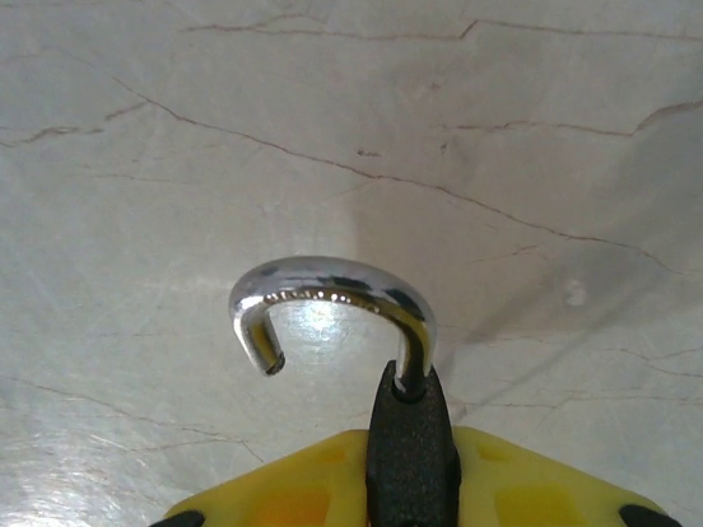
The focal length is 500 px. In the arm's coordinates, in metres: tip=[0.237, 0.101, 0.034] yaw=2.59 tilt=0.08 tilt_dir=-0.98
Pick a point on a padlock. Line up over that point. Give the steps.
Padlock: pixel (410, 449)
Spot straight below the gripper: (409, 456)
Error right in the image ≈ 0.001 m
Error up in the image ≈ 0.012 m
Image right, in the arm's axes = (cos(yaw), sin(yaw)) = (cos(2.59), sin(2.59)) = (-0.852, 0.524)
Image up, in the arm's axes = (-sin(yaw), cos(yaw)) = (-0.524, -0.852)
Move = error right · image right + error up · image up = 0.001 · (-0.852, 0.524) + 0.012 · (-0.524, -0.852) = (-0.007, -0.010) m
Target = tip + move = (0.237, 0.101) + (-0.007, -0.010) = (0.230, 0.091) m
Distance to move = √((-0.007)² + (-0.010)²) = 0.012 m
Lined up before moving (within 0.02 m)? 0.012 < 0.02, so yes
